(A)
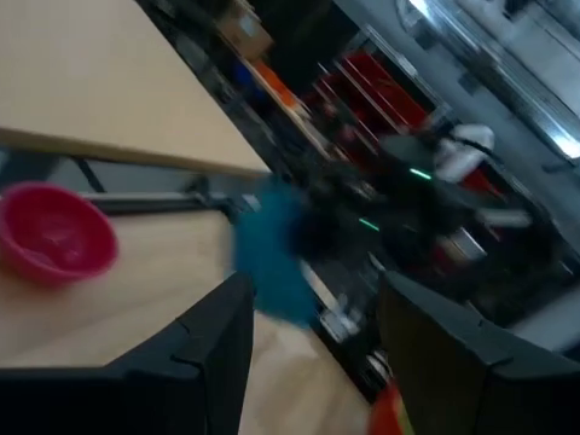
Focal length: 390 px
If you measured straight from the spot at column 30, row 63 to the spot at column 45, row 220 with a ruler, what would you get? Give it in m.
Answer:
About 0.299 metres.
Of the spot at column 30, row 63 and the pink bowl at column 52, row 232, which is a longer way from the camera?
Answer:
The spot at column 30, row 63.
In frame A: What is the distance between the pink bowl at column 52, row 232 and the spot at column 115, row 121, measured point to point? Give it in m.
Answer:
About 0.281 metres.
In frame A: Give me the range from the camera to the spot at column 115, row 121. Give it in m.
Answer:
About 0.616 metres.
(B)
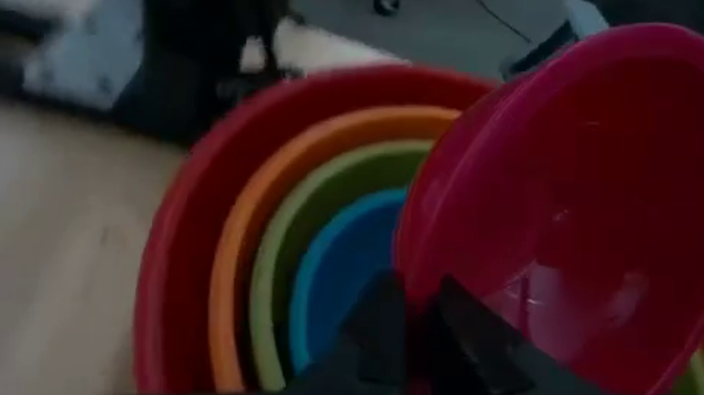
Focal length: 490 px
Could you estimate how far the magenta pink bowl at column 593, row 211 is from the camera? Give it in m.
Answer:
About 0.148 metres.
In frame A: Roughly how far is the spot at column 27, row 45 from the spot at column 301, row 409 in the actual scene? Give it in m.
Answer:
About 0.662 metres.
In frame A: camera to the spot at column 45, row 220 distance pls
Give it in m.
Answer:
About 0.392 metres.
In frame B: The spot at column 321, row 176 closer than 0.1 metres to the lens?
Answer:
No.
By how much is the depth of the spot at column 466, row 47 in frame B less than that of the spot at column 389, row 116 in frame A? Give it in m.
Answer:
1.637 metres.
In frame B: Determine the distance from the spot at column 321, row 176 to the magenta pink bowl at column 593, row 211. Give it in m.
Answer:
About 0.100 metres.
